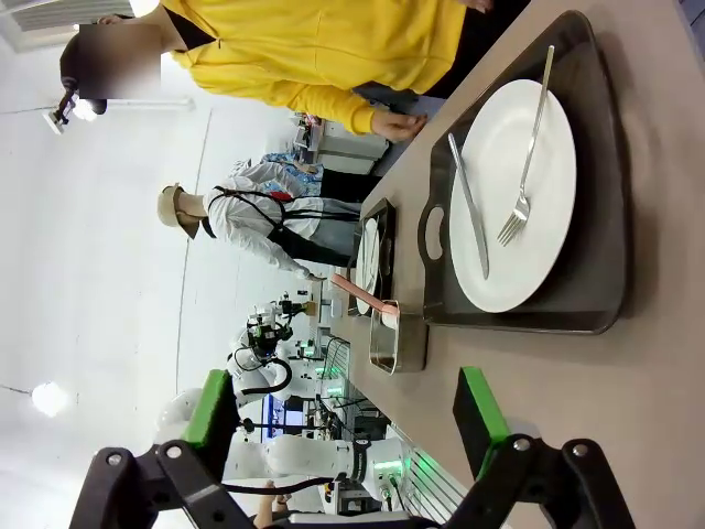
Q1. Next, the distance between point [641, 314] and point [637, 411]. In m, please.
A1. 0.071 metres

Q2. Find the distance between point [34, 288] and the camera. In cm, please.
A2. 419.3 centimetres

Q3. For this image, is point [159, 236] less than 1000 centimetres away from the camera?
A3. Yep

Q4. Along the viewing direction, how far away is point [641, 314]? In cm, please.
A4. 23.6 centimetres

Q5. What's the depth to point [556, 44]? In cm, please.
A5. 33.0 centimetres

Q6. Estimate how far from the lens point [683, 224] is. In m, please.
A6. 0.202 metres

